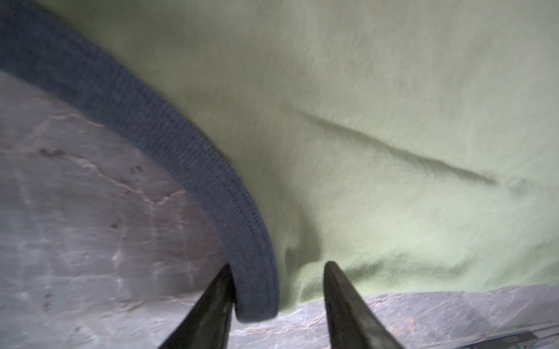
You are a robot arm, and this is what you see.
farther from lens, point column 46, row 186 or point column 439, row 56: point column 439, row 56
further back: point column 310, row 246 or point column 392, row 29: point column 310, row 246
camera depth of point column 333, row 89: 7.8 centimeters
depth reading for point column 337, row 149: 8.6 centimeters
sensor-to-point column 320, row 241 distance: 10.0 centimeters
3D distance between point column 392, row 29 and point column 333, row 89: 3.2 centimeters
